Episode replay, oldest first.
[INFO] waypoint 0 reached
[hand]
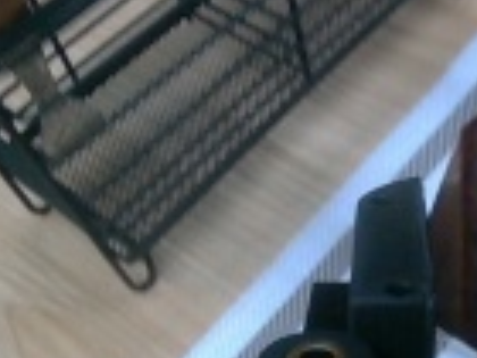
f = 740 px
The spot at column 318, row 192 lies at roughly 289 mm from the camera.
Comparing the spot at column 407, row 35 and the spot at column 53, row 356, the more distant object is the spot at column 407, row 35.
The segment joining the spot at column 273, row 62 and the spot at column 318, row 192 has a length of 78 mm.
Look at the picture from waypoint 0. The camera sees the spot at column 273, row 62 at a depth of 339 mm.
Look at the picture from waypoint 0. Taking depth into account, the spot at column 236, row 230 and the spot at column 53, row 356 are 78 mm apart.
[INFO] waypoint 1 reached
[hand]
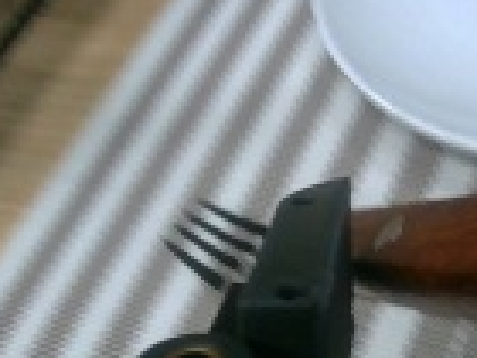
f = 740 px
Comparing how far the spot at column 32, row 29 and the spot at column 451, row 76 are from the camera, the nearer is the spot at column 451, row 76.
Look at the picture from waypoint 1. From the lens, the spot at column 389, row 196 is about 208 mm away.
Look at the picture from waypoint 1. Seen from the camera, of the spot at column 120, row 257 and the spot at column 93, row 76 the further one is the spot at column 93, row 76.
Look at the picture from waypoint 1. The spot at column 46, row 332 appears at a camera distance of 238 mm.
